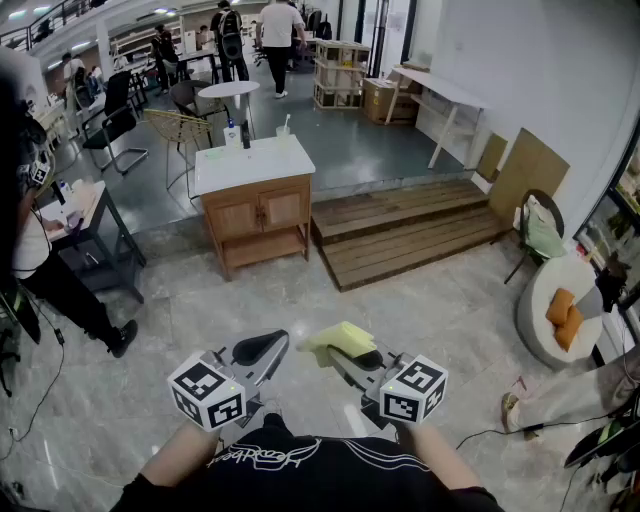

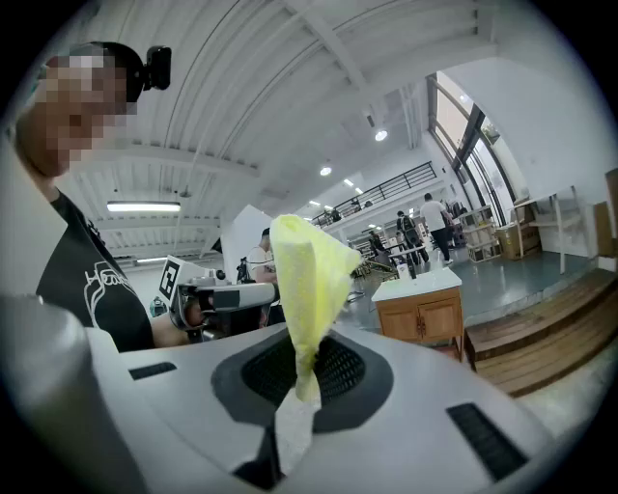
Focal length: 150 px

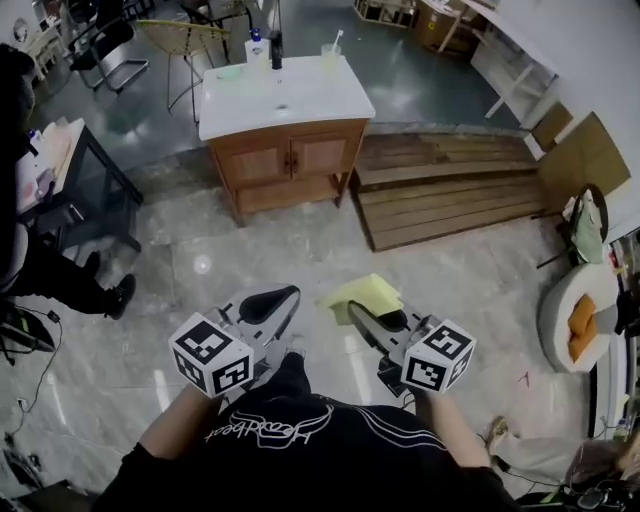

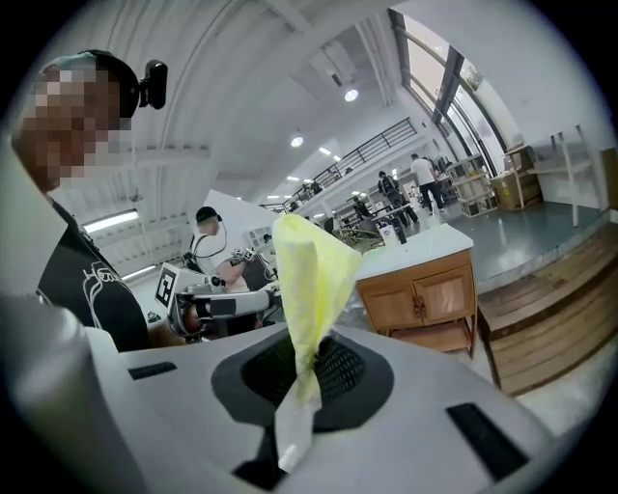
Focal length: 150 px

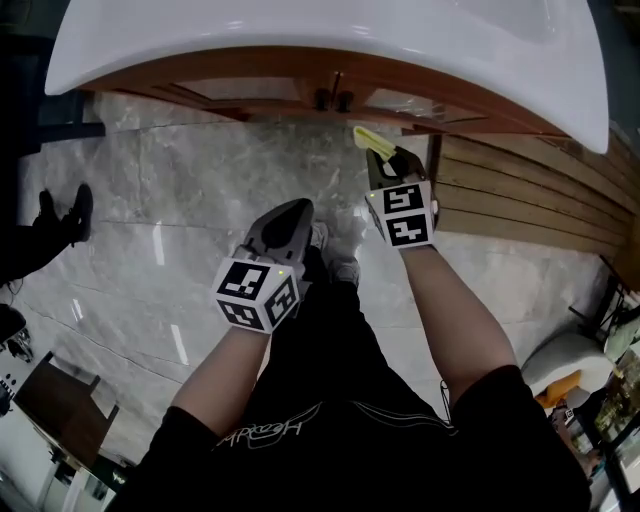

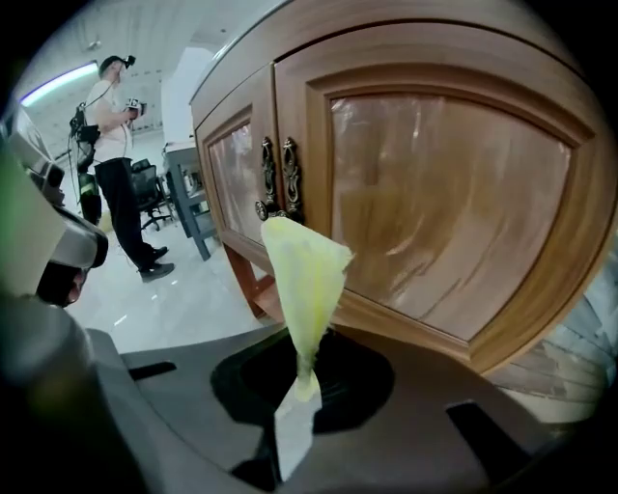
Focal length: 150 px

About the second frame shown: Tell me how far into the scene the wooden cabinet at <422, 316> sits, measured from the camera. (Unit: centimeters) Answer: 75.1 centimetres
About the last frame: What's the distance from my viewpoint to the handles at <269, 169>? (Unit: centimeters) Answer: 13.3 centimetres
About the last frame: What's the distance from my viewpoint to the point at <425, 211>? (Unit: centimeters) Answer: 7.9 centimetres
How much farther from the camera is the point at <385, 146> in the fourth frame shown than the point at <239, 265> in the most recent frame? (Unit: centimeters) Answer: 416.1 centimetres
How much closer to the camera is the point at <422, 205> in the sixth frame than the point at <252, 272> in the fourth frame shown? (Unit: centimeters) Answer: 266.7 centimetres
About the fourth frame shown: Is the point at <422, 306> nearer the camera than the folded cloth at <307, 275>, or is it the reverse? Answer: the folded cloth at <307, 275>
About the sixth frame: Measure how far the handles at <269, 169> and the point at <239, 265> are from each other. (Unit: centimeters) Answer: 38.6 centimetres
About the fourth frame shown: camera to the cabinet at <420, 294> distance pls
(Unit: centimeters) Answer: 56.2 centimetres
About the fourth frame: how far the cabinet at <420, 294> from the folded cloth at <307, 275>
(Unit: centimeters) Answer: 74.2 centimetres
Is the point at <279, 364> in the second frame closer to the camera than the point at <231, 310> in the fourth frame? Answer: yes
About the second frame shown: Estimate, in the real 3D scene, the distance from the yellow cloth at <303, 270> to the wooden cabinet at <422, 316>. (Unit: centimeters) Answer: 109.8 centimetres
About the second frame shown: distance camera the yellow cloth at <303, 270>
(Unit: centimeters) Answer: 7.6 centimetres
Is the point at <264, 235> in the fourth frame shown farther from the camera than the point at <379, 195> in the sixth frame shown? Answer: yes
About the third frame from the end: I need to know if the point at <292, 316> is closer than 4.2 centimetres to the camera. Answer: no
